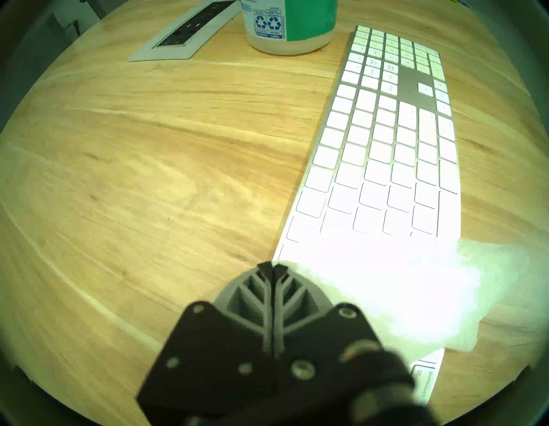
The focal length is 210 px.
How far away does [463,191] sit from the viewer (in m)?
0.14

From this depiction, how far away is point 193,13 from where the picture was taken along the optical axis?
30.7 cm

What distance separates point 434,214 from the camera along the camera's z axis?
129 millimetres

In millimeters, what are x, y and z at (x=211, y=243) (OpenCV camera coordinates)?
(-41, 22, 139)

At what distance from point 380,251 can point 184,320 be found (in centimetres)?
11.5

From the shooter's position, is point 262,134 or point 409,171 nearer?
point 409,171

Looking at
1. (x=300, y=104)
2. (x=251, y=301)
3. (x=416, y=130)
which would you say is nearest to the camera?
(x=251, y=301)

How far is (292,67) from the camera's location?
0.21 meters

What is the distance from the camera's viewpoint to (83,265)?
0.459ft

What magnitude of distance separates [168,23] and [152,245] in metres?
0.41

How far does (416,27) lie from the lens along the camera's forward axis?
9.61 inches

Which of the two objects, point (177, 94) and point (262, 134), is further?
point (177, 94)

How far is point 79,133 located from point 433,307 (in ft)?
1.22

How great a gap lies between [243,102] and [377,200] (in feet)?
0.48

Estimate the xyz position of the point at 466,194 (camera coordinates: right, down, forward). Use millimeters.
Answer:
(148, -13, 137)

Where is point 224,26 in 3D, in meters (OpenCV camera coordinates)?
(-0.071, -0.271, 0.265)

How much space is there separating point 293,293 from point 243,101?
174 mm

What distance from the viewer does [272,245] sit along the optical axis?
13.5 cm

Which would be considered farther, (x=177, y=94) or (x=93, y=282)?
(x=177, y=94)

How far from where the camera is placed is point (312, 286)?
0.10 metres

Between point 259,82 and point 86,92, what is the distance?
26.6cm

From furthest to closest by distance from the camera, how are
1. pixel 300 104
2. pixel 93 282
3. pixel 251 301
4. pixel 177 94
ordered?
pixel 177 94 > pixel 300 104 > pixel 93 282 > pixel 251 301

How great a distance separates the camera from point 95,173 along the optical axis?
174mm
